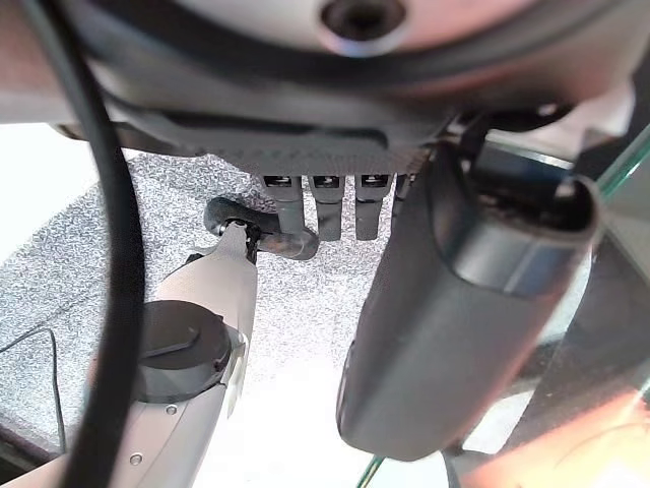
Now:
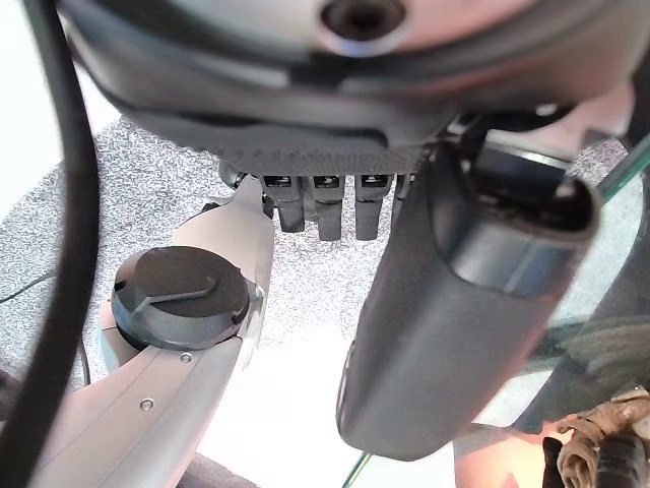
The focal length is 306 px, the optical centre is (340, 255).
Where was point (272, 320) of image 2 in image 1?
[264, 356]
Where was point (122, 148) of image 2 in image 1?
hidden
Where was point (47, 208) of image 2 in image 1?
[37, 263]
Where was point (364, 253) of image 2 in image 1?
[349, 286]
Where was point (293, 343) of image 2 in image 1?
[285, 377]
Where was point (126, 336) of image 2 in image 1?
hidden
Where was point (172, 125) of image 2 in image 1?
on the gripper
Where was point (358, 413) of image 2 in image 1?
on the gripper
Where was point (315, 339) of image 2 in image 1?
[307, 372]
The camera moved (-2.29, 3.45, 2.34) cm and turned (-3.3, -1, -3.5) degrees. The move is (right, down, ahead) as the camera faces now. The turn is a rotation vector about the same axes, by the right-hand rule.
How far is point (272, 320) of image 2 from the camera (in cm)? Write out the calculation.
In image 1: (264, 356)
Lens distortion: small
With the camera's turn undone = (264, 356) rotated by (3.3, 1, 3.5) degrees = (265, 332)
Disparity in y = 332 - 320 = 12 px
Pixels from centre = 332 - 255 = 77 px
Depth = (focal length * move down - pixels from centre * move ahead) / disparity = (306 * 3.45 - 77 * 2.34) / 12 = (1055.7 - 180.18) / 12 = 875.52 / 12 = 73.0 cm
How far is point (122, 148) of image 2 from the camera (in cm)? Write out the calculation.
In image 1: hidden, so can't triangulate
Depth by eye ~ 51.6 cm
